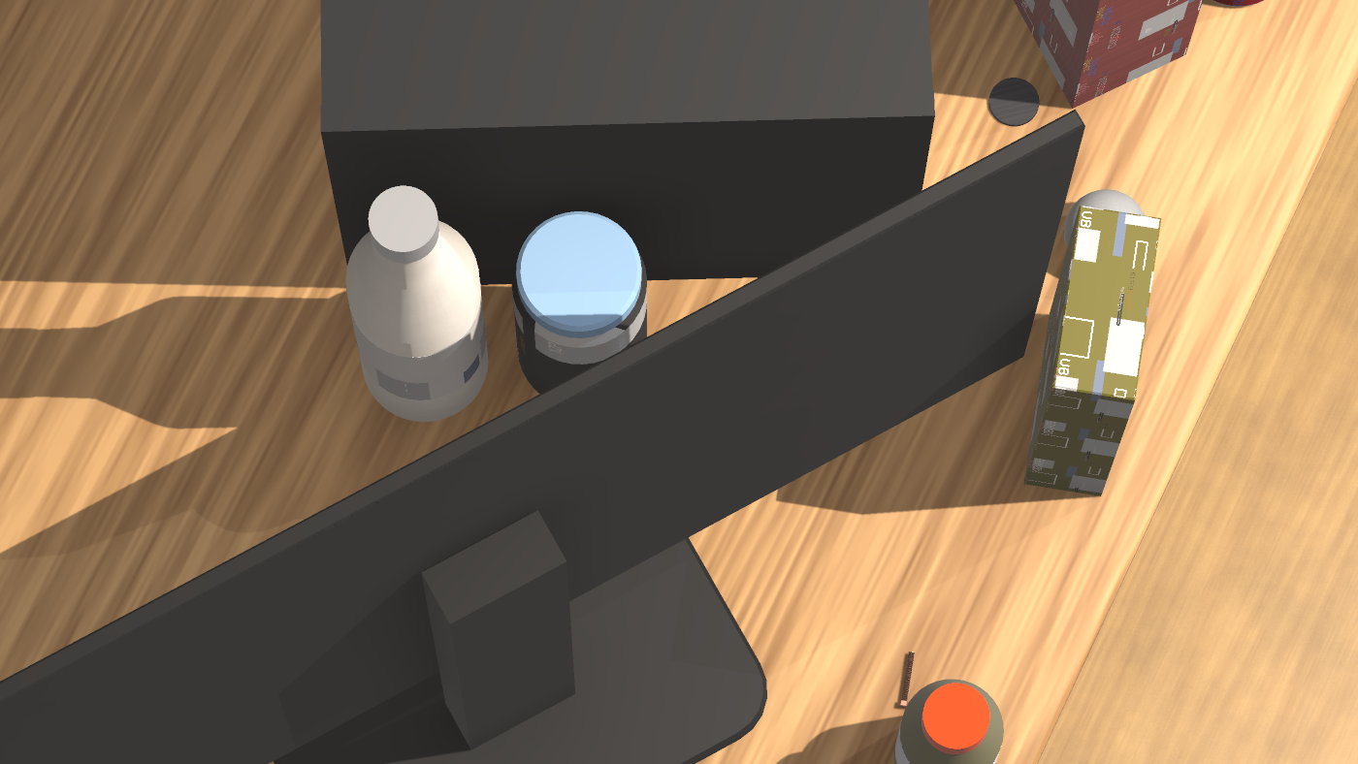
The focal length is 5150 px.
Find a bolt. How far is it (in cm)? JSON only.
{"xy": [907, 681], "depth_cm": 240.1}
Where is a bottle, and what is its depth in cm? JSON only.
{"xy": [950, 726], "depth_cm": 229.8}
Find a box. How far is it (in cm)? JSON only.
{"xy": [1092, 350], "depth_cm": 226.4}
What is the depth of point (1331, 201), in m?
3.419
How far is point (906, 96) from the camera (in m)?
2.226
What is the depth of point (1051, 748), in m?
3.321
